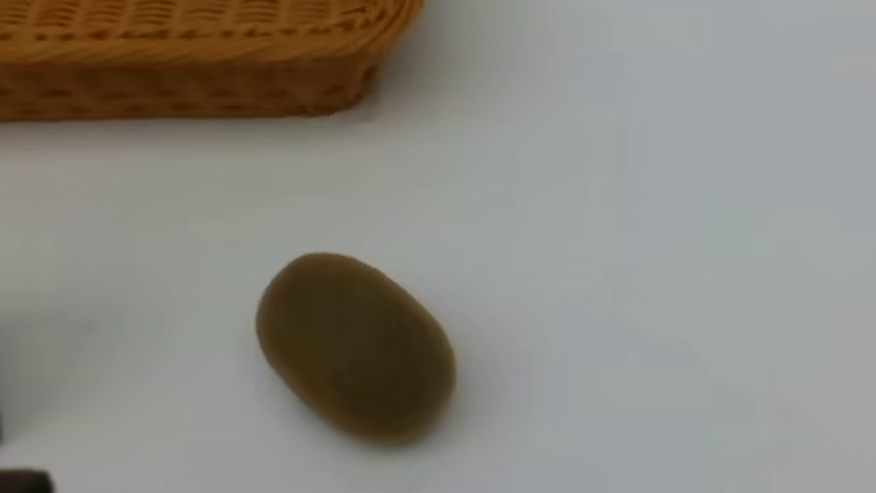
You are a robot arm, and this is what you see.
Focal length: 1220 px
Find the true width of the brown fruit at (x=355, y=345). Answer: 5 centimetres
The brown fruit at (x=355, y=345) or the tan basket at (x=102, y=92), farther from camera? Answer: the tan basket
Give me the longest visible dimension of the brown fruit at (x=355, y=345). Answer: 8 centimetres
